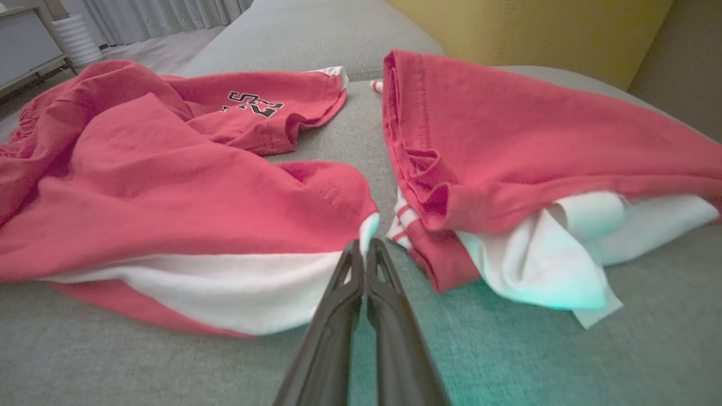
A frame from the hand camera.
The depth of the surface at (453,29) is 0.526 m.
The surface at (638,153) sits 0.142 m from the camera.
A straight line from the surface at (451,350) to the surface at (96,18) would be 4.219 m long.
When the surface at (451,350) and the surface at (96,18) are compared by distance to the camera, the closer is the surface at (451,350).
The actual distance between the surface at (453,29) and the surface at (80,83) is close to 0.576 m.
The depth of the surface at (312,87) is 0.263 m.
